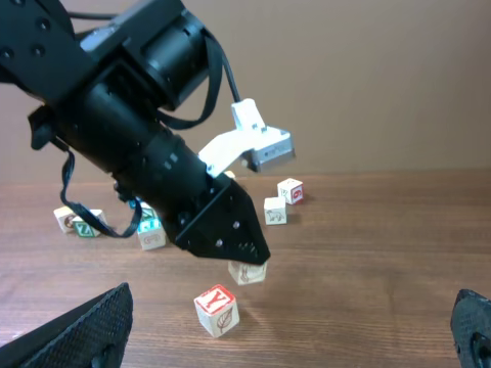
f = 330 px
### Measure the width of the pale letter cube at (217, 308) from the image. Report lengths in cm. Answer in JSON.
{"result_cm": 3.8}

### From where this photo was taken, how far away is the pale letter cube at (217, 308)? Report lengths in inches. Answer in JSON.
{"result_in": 12.1}

